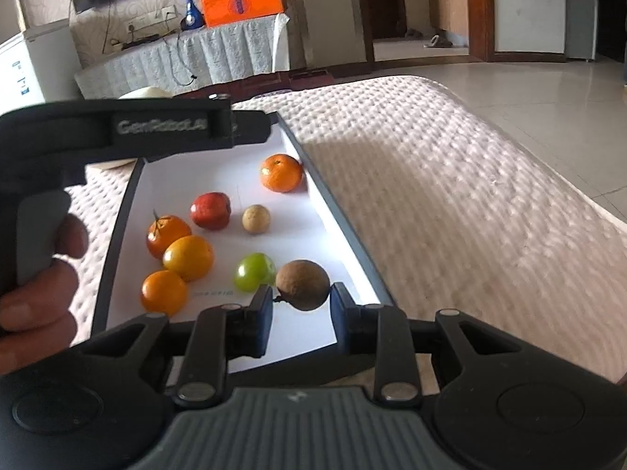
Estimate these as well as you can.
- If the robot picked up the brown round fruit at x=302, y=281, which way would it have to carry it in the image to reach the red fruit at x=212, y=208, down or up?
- Up
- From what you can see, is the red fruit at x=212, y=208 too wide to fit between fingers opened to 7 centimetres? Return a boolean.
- False
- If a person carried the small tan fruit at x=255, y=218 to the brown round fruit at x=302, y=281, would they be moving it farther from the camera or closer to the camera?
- Closer
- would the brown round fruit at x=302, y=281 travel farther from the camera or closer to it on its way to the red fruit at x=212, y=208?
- Farther
